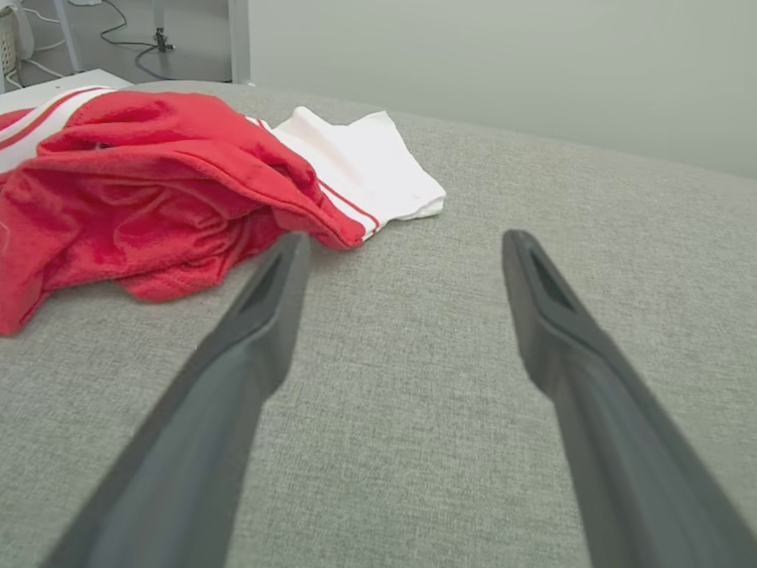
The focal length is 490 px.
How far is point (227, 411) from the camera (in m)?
0.07
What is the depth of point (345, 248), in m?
0.26
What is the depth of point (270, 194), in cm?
21.2
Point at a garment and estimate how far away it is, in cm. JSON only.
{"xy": [151, 184], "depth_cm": 20.6}
